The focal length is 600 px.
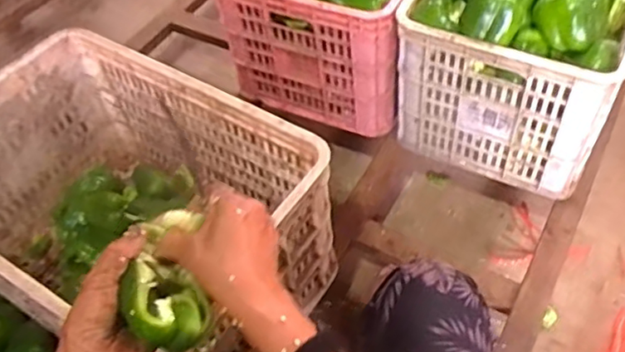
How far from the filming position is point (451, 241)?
111.3 centimetres

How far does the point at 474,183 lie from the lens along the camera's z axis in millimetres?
1199

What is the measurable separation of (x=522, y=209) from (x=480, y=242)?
116 mm

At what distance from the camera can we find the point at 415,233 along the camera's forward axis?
1.122 meters

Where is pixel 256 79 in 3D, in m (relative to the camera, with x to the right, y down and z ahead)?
(-0.116, -0.201, 1.252)

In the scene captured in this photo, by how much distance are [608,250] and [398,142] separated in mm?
433

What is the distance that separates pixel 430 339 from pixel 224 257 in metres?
0.181

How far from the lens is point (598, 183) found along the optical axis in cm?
113.2

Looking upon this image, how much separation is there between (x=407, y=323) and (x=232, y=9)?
79.2 cm

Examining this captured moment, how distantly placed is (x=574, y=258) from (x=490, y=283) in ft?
0.778

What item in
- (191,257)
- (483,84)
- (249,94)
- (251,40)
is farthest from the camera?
(249,94)

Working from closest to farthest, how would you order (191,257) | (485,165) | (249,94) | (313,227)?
(191,257)
(313,227)
(485,165)
(249,94)

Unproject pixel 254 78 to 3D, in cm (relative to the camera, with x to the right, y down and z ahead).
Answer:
(-11.9, -20.3, 125.5)

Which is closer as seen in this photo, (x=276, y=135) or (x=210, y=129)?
(x=276, y=135)

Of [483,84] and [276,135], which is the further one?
[483,84]

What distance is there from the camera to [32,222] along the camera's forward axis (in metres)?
1.123

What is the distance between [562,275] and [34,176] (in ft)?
3.122

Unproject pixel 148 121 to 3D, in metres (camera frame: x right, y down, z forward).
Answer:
(-0.305, -0.102, 1.146)

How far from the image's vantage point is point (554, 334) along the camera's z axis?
97.9 centimetres

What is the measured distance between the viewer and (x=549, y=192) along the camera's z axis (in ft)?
3.321

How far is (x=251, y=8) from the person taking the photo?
1.084 meters

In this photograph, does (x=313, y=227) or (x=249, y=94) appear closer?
(x=313, y=227)

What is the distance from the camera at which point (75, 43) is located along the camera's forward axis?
1036mm
